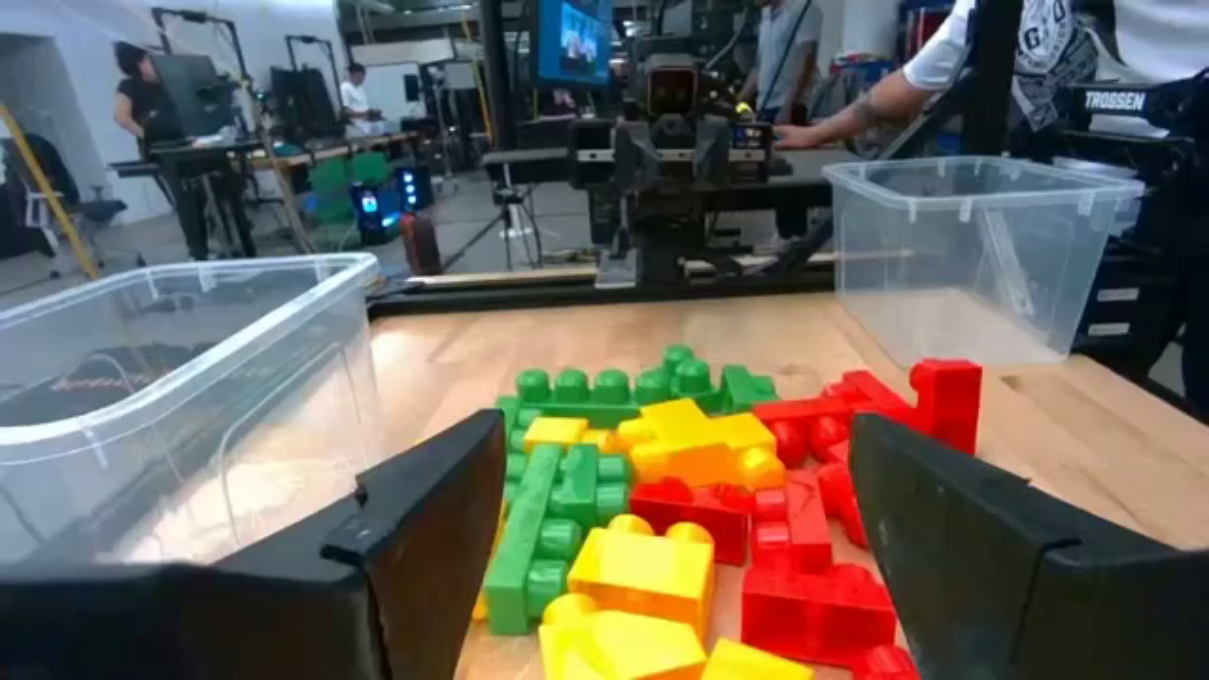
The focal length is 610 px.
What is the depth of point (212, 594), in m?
0.04
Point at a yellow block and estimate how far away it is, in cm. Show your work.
Location: (552, 431)
Endpoints: (523, 436), (588, 424)
Apparent size = sqrt((588 - 523)^2 + (436 - 424)^2) = 66 px
Actual size: about 4.5 cm
Distance from the camera = focal length * actual size / apparent size = 610 * 4.5 / 66 = 41.6 cm
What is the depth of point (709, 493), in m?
0.34
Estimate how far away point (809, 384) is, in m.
0.52
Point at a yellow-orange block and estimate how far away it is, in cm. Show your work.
Location: (645, 573)
Endpoints: (583, 546), (713, 586)
Apparent size = sqrt((713 - 583)^2 + (586 - 546)^2) = 136 px
Actual size: about 6.5 cm
Distance from the camera = focal length * actual size / apparent size = 610 * 6.5 / 136 = 29.2 cm
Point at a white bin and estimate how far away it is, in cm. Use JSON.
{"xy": [971, 235], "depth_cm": 47.1}
